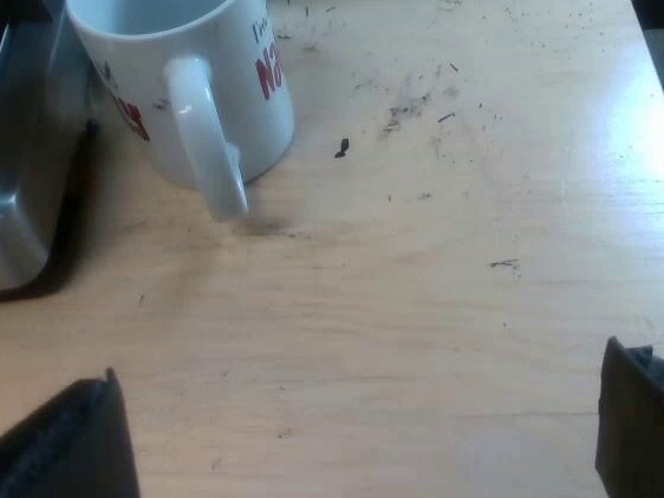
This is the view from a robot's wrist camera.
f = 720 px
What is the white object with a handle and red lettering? It is a mug.
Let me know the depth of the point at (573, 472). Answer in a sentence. The distance between the lens and the point at (573, 472) is 262 millimetres.
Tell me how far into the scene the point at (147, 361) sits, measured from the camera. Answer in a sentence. The point at (147, 361) is at a depth of 315 millimetres.
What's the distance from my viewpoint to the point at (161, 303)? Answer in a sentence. The point at (161, 303) sits 332 millimetres from the camera.
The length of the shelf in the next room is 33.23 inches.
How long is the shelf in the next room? The shelf in the next room is 33.23 inches long.
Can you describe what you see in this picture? I see a light wooden surface with dark specks and scuffs on it, a white mug with red lettering near the top left, part of a shiny metallic object at the left edge, and my dark gripper fingers at the bottom corners.
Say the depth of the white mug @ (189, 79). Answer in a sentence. The white mug @ (189, 79) sits 285 millimetres from the camera.
